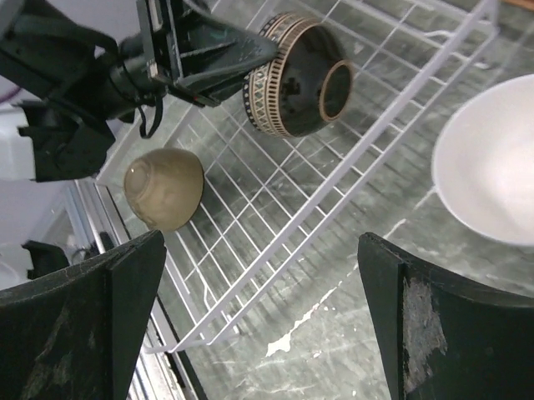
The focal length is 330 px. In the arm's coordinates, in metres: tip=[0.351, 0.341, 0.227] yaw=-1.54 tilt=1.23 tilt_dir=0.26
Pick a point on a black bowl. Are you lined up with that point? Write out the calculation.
Black bowl: at (295, 93)
Where the gripper would land if lowered straight down: (386, 265)
Offset right in the picture ≈ -0.026 m
Offset up in the picture ≈ 0.129 m
Picture right, in the arm's axes = (cos(yaw), sin(yaw)) = (cos(-1.54), sin(-1.54)) = (0.031, -1.000)
Picture up, in the arm's axes = (-sin(yaw), cos(yaw)) = (1.000, 0.031)
Move = offset right * picture right + offset up * picture up = -0.026 * (0.031, -1.000) + 0.129 * (1.000, 0.031) = (0.128, 0.030) m
Target = tip + move = (0.351, 0.341) + (0.128, 0.030) = (0.479, 0.371) m
Length of the move = sqrt(0.128^2 + 0.030^2) = 0.131 m
Lined up (within 0.02 m)? 0.131 >= 0.02, so no
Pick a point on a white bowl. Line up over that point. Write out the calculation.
White bowl: at (482, 157)
Where the gripper would land if lowered straight down: (386, 265)
Offset right in the picture ≈ 0.094 m
Offset up in the picture ≈ 0.077 m
Picture right, in the arm's axes = (cos(yaw), sin(yaw)) = (cos(-1.54), sin(-1.54)) = (0.031, -1.000)
Picture up, in the arm's axes = (-sin(yaw), cos(yaw)) = (1.000, 0.031)
Move = offset right * picture right + offset up * picture up = 0.094 * (0.031, -1.000) + 0.077 * (1.000, 0.031) = (0.080, -0.092) m
Target = tip + move = (0.351, 0.341) + (0.080, -0.092) = (0.431, 0.249) m
Length of the move = sqrt(0.080^2 + (-0.092)^2) = 0.122 m
Lined up before moving (within 0.02 m)? 0.122 >= 0.02, so no
